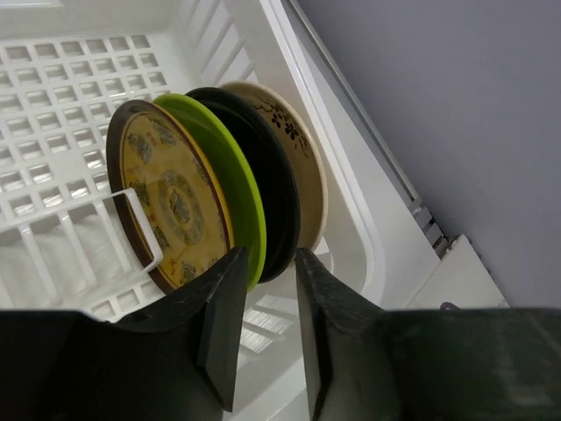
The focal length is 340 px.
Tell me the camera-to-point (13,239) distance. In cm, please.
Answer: 25 centimetres
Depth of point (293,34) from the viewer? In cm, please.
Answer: 24 centimetres
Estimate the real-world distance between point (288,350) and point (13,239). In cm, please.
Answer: 22 centimetres
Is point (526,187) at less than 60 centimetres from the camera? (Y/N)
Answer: Y
